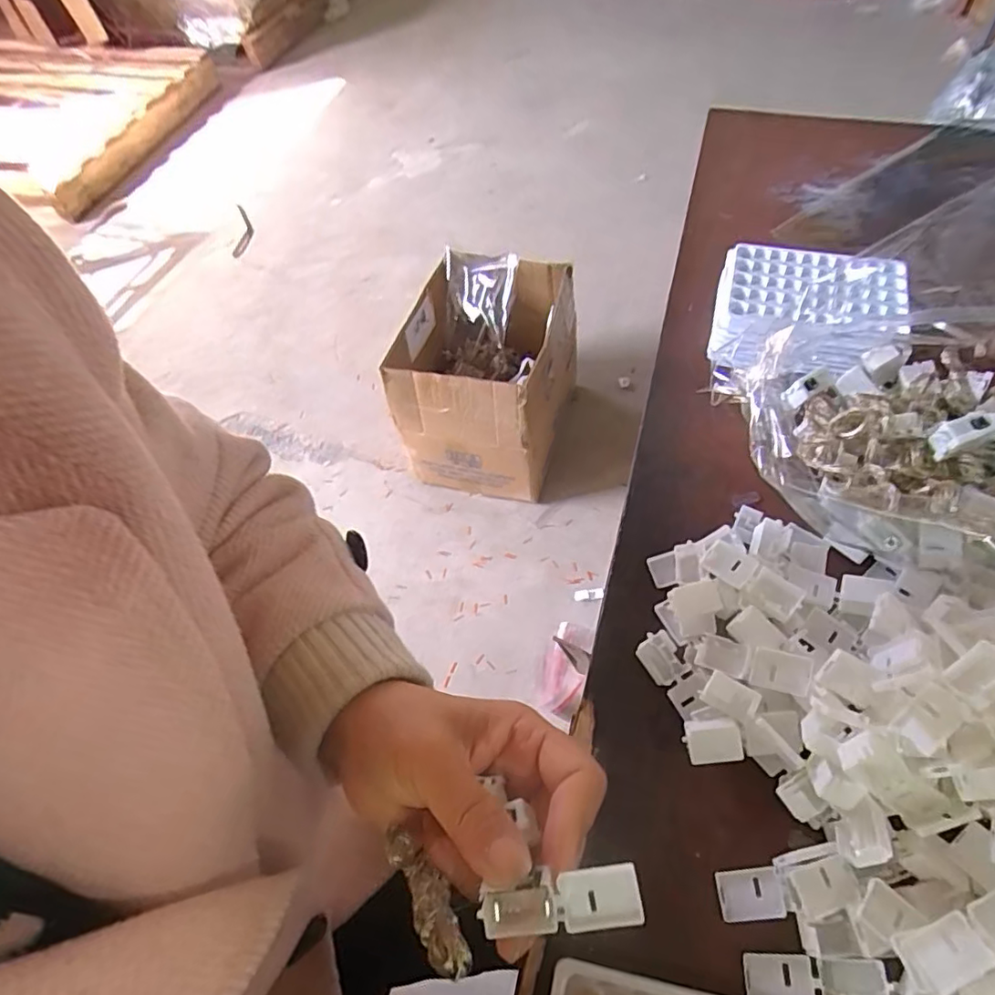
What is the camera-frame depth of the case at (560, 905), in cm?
20.5
